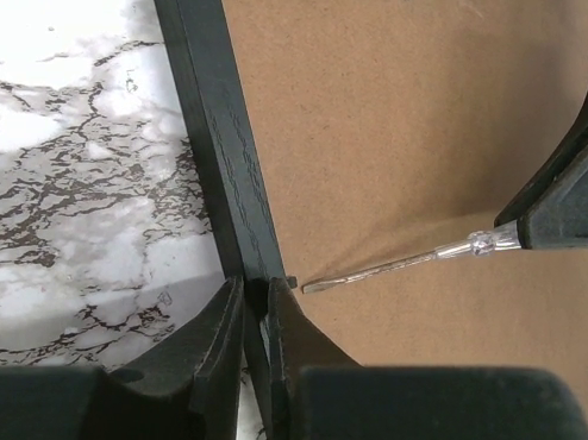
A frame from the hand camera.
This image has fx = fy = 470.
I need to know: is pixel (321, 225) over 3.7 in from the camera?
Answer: Yep.
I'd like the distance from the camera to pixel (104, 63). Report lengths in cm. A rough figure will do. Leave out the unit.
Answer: 13
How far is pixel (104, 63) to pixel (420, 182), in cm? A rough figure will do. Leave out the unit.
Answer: 13
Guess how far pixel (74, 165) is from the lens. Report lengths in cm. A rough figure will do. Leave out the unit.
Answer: 13
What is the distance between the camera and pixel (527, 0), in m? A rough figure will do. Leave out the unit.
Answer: 0.26
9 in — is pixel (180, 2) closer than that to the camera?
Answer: Yep.
